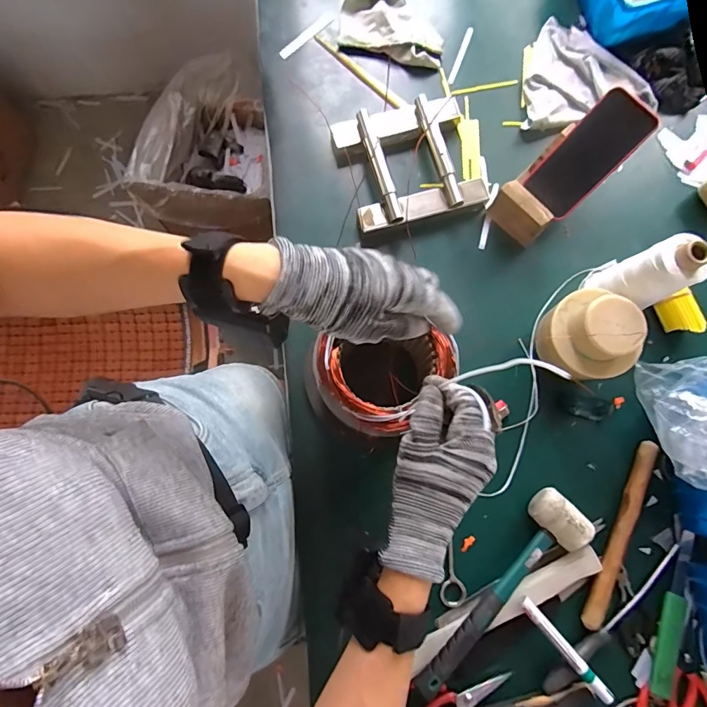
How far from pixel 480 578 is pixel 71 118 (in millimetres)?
1754

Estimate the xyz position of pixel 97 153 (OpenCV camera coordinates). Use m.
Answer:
(-0.848, -0.660, 1.419)

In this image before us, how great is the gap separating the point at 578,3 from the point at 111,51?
4.216 ft

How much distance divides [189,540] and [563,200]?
2.074 feet

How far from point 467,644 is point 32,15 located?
1746 millimetres

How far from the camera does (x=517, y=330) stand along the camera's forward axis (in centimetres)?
61.9

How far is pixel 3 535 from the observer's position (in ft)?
0.557

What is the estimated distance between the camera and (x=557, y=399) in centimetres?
59.5

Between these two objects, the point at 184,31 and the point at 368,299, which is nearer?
the point at 368,299

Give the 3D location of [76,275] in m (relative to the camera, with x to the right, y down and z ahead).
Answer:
(-0.172, -0.048, 0.266)

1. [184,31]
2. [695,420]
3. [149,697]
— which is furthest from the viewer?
[184,31]

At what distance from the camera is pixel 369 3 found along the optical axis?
69.2 cm

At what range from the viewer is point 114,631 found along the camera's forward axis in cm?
19.0

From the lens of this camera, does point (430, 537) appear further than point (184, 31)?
No

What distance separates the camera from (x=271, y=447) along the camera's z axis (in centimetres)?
56.7

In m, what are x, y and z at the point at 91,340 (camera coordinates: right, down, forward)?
(-0.491, -0.024, 0.804)

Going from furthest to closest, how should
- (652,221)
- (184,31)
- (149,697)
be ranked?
(184,31) → (652,221) → (149,697)

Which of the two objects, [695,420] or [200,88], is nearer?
[695,420]

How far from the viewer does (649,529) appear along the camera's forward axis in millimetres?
566

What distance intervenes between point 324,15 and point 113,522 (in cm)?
79.7

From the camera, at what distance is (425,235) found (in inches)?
25.01

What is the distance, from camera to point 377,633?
293mm

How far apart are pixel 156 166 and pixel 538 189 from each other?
851 mm
